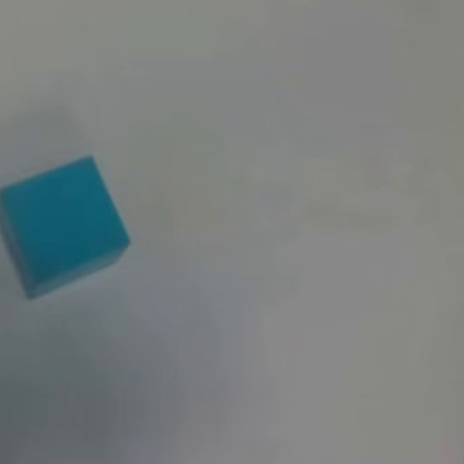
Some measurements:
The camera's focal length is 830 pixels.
Query: How far from the tips of my gripper is the sky-blue cube at pixel x=62, y=225?
(a) 0.095 m (b) 0.194 m
Result: b
